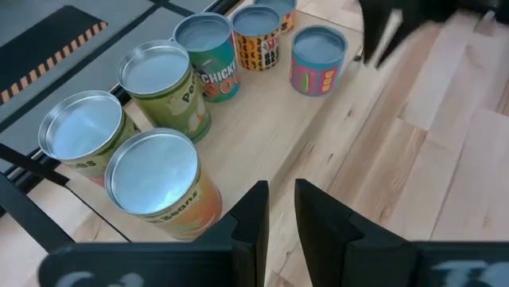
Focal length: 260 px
Operator: Suppose someone rolled the bluish can @ column 319, row 44 directly at the silver-topped can @ column 161, row 188. Would it head toward the left or right of the photo?
Robot: left
Operator: If you cropped inward from the right edge of this photo, which would be cut off first, the bluish can @ column 319, row 44 or the silver-topped can @ column 161, row 188?
Robot: the bluish can
